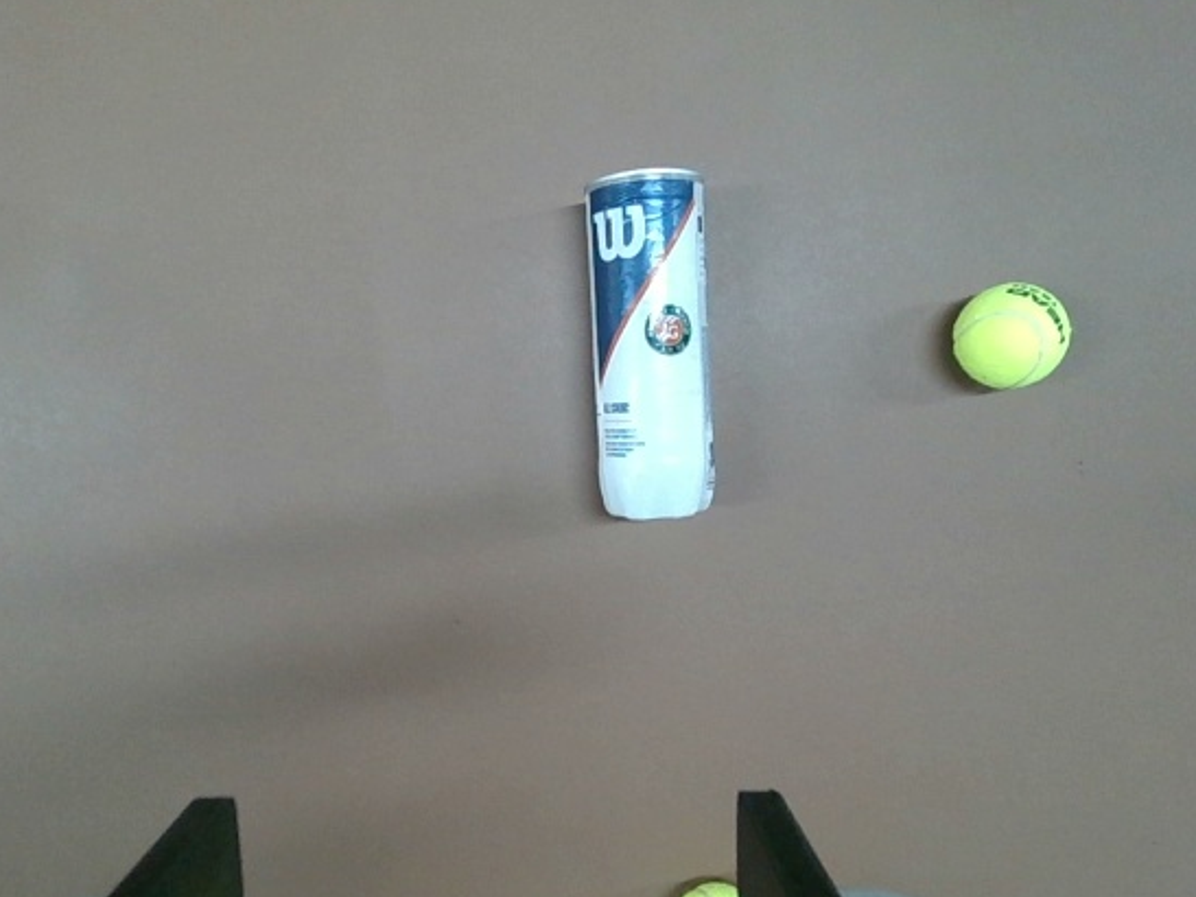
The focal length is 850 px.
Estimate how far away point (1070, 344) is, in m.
0.572
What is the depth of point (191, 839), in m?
0.132
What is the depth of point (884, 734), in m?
0.613
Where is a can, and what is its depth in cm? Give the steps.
Position in the image: (643, 211)
Opposite edges: (643, 169), (658, 516)
Span in pixels = sqrt((658 - 643)**2 + (516 - 169)**2) = 347 px
True span ~ 21.1 cm
Depth = focal length * true span / span in pixels = 850 * 21.1 / 347 = 51.7 cm
